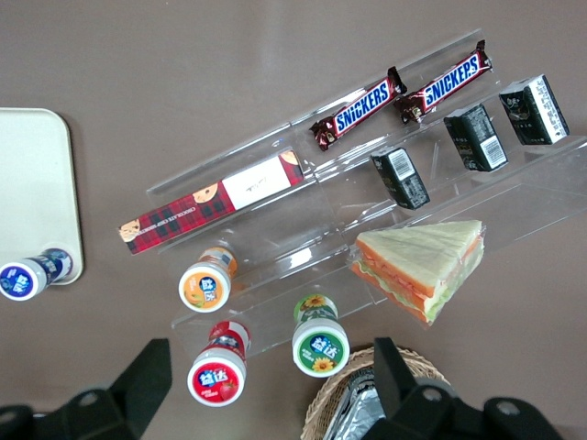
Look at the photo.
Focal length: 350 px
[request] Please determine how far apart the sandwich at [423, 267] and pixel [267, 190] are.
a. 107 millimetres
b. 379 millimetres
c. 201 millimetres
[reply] c.
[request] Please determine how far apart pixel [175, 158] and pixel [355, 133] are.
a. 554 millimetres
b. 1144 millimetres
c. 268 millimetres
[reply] c.
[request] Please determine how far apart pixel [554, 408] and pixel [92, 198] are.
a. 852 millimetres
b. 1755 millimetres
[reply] a.
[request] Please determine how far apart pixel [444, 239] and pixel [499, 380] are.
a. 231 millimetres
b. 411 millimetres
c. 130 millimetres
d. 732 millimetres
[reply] b.
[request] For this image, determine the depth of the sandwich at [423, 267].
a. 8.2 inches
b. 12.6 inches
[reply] b.
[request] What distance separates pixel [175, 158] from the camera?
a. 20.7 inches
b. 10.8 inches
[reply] a.
